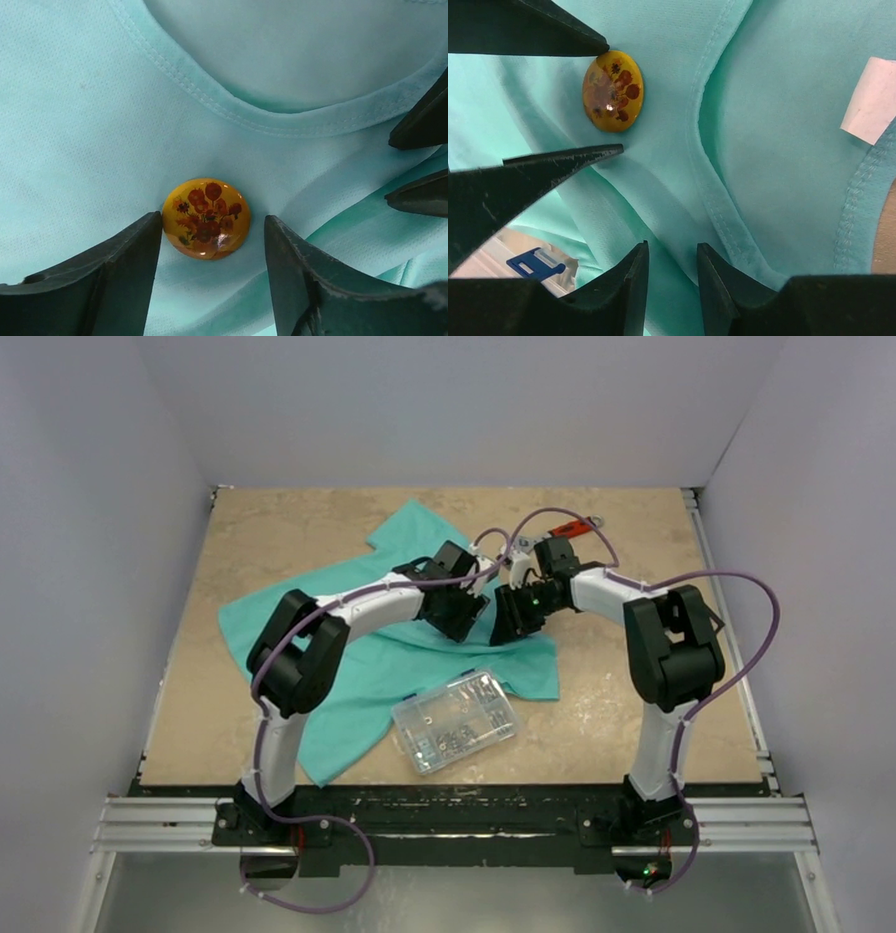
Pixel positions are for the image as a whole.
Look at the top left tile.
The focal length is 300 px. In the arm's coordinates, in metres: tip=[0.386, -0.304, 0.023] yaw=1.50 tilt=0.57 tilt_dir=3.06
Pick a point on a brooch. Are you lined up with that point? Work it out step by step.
Brooch: pixel (205, 218)
Spot straight below the gripper: (212, 218)
Error right in the image ≈ -0.004 m
Error up in the image ≈ 0.002 m
Image right, in the arm's axes = (cos(yaw), sin(yaw)) = (cos(1.50), sin(1.50)) = (0.071, 0.997)
Image up, in the arm's axes = (-sin(yaw), cos(yaw)) = (-0.997, 0.071)
Move = error right · image right + error up · image up = -0.004 · (0.071, 0.997) + 0.002 · (-0.997, 0.071) = (-0.002, -0.004) m
Target = tip + move = (0.386, -0.304) + (-0.002, -0.004) = (0.384, -0.308) m
Distance to move = √((-0.002)² + (-0.004)²) = 0.004 m
Lined up (within 0.02 m)? 0.004 < 0.02, so yes
